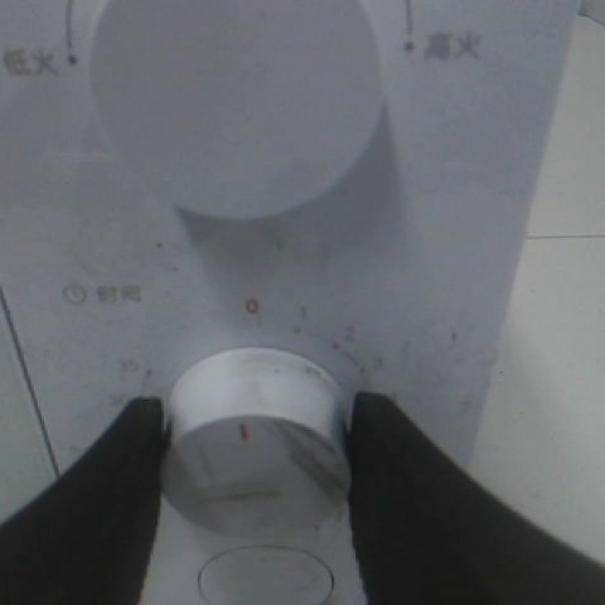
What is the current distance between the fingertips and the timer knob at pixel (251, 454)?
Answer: About 9 millimeters
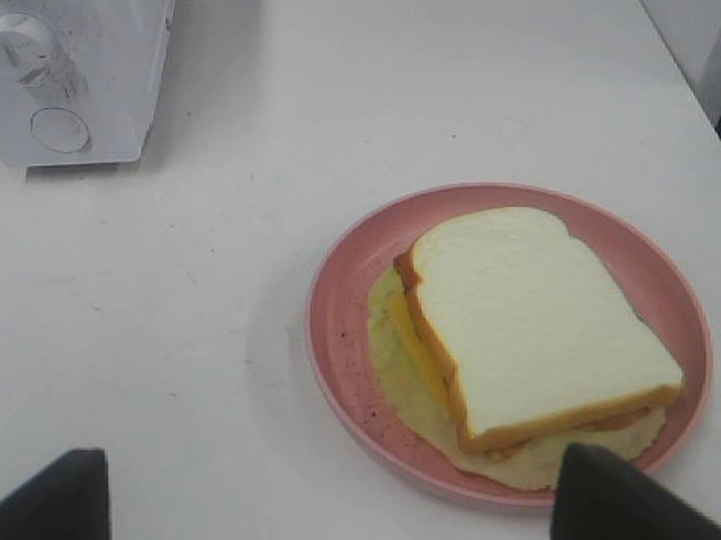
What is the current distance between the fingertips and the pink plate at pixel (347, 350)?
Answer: About 306 millimeters
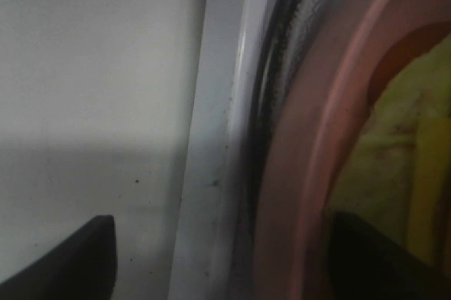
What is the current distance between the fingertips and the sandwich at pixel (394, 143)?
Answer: About 61 millimeters
